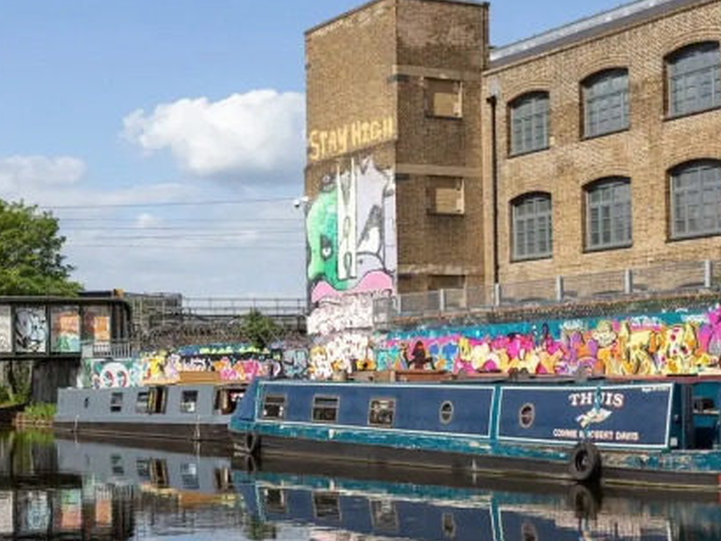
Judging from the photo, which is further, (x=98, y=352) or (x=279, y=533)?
(x=98, y=352)

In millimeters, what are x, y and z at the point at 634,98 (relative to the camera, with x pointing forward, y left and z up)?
(36695, -6921, 4335)

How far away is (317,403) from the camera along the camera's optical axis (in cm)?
3226

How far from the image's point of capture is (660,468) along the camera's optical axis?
24021 mm

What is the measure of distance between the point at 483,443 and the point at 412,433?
217 centimetres

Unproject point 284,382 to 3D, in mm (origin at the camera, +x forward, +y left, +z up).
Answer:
(33431, 1753, -2579)

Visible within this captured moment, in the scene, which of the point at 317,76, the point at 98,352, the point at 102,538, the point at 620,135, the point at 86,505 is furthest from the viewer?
the point at 98,352

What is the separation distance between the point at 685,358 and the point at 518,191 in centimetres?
1131

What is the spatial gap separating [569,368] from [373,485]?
29.1 feet

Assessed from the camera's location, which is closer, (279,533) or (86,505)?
(279,533)

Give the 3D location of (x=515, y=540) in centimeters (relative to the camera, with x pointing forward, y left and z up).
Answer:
(1867, -198, -345)

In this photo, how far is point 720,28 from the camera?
34.3 m

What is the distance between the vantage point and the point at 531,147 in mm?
40742

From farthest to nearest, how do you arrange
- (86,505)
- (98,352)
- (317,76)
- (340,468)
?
(98,352)
(317,76)
(340,468)
(86,505)

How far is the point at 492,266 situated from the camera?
138ft

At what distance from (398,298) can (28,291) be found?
27.5 m

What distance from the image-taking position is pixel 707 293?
30.3 m

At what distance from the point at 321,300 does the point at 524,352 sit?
37.2 ft

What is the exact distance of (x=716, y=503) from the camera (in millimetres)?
22487

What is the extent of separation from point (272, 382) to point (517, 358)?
6333mm

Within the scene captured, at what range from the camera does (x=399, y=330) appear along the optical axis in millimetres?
40772

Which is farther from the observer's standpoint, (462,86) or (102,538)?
(462,86)

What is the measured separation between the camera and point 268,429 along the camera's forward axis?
33.4m
